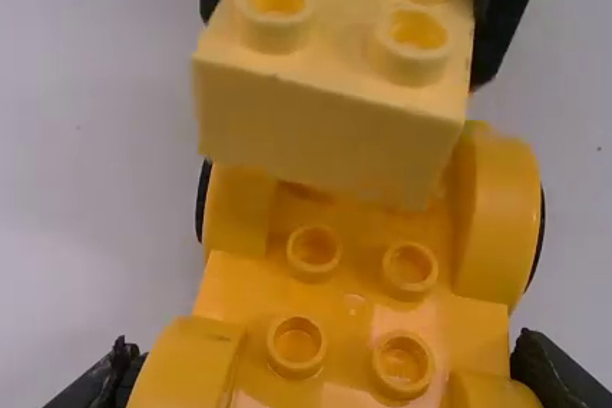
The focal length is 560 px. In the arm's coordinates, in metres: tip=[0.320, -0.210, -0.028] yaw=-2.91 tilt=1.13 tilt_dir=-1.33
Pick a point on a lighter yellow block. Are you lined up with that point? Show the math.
Lighter yellow block: at (333, 59)
Spot straight below the gripper: (304, 374)
Gap right in the image ≈ 0.005 m
Gap up in the image ≈ 0.020 m
Image right, in the arm's axes = (cos(yaw), sin(yaw)) = (cos(-2.91), sin(-2.91)) = (-0.973, -0.230)
Image up, in the arm's axes = (-sin(yaw), cos(yaw)) = (0.230, -0.973)
Move = gap right × image right + gap up × image up = 0.005 × (-0.973, -0.230) + 0.020 × (0.230, -0.973) = (0.000, -0.021) m
New position = tip + move = (0.320, -0.210) + (0.000, -0.021) = (0.320, -0.231) m
Length of the move = √(0.000² + (-0.021)²) = 0.021 m
Lined up (within 0.02 m)? 0.021 ≥ 0.02, so no
